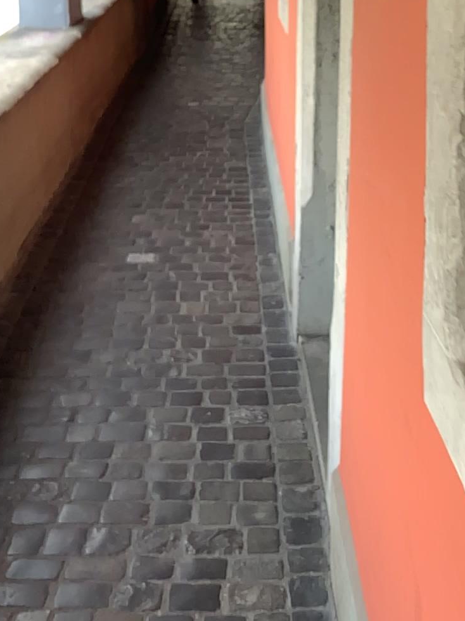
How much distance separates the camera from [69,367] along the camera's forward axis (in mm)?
3190

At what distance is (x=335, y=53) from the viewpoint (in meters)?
2.85

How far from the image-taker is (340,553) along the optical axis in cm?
233

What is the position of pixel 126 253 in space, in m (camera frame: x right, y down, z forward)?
(-0.42, -0.23, 4.08)

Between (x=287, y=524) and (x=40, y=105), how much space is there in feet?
8.22

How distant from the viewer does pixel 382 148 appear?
143 centimetres

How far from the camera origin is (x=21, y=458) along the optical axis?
2735 mm

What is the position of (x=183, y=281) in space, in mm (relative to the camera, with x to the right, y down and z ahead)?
(-181, -107, 3795)

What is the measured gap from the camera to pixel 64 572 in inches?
91.7

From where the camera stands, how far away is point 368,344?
1.58m

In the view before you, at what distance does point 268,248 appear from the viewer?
4100mm

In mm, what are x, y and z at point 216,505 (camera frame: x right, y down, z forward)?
(-36, 467, 2545)

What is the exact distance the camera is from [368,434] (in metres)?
1.65
